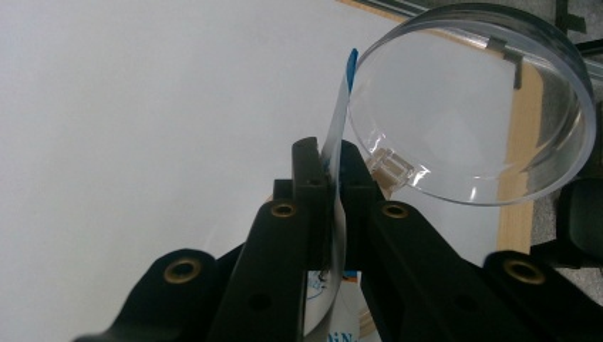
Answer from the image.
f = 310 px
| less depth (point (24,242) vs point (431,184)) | point (431,184) |
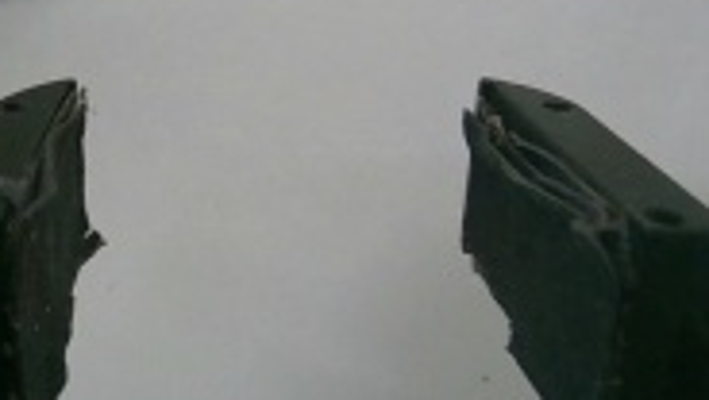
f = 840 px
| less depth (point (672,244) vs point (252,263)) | point (672,244) |
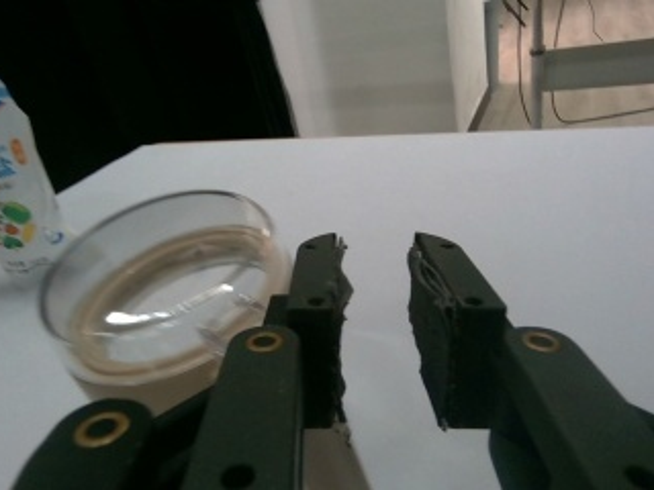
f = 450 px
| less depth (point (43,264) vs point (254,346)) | point (254,346) |
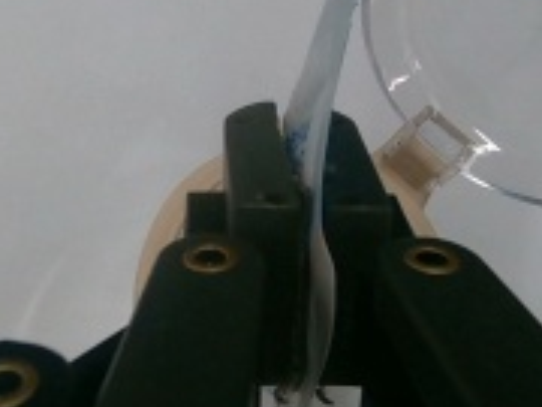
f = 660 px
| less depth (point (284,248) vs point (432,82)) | point (284,248) |
